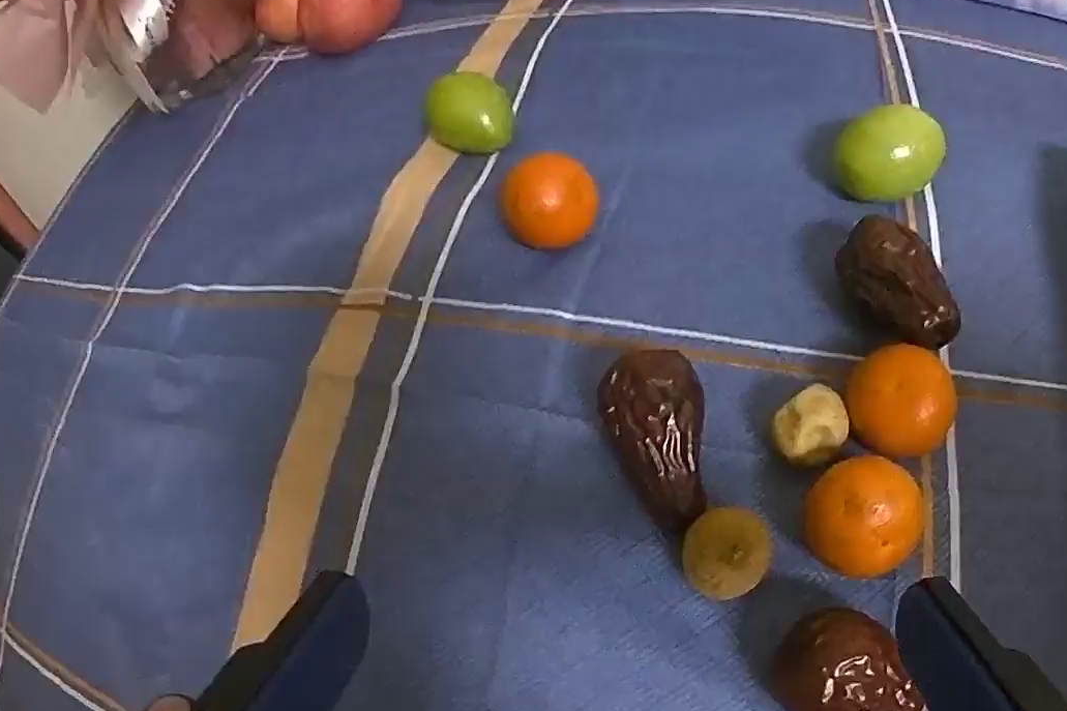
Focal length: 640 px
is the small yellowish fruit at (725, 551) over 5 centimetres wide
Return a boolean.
False

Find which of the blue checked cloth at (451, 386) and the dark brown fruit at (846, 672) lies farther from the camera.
The blue checked cloth

